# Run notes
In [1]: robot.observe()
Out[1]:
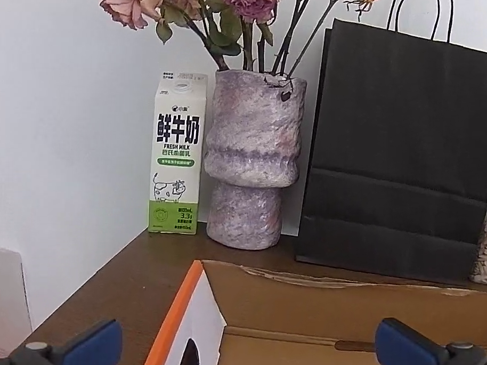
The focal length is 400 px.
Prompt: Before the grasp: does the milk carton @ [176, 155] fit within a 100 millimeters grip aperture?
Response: Yes

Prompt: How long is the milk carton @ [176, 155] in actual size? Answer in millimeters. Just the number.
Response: 235

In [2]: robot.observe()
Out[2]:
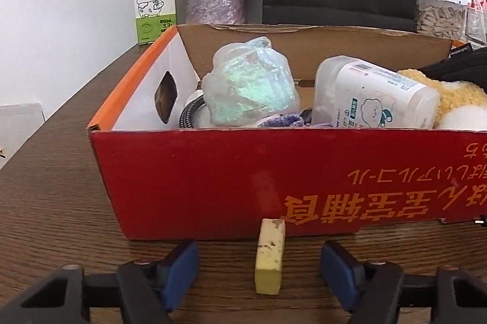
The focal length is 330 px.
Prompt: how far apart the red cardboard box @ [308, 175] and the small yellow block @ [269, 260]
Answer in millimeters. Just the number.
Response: 42

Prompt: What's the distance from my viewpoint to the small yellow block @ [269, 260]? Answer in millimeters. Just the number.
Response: 142

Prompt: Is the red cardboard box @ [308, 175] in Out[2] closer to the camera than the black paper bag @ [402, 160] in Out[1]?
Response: Yes

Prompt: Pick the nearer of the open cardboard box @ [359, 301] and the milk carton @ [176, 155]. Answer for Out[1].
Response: open cardboard box

